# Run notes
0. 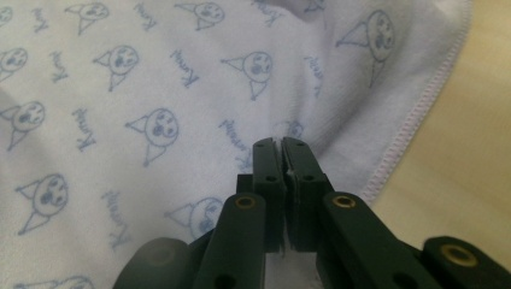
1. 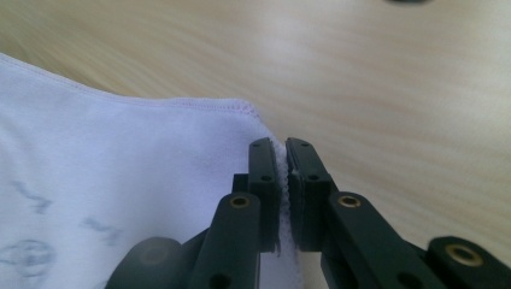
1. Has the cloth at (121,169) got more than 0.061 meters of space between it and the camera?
yes
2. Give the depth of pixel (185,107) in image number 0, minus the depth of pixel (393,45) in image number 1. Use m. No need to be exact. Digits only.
-0.03
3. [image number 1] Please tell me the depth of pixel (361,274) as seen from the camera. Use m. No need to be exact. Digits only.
0.05
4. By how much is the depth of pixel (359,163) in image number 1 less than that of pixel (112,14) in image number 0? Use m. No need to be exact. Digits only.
0.05
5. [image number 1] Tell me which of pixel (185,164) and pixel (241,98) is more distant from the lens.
pixel (241,98)
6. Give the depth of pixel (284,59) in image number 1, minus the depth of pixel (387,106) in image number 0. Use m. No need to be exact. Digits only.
0.08
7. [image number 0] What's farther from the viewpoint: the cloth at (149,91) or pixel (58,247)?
cloth at (149,91)
